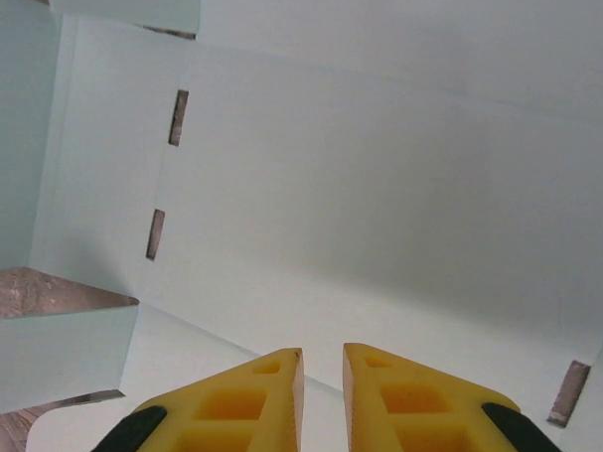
(1) Tell me the gap between the fingertips and the paper box seen at x=397, y=178.
Solution: My estimate: 6.0 cm.
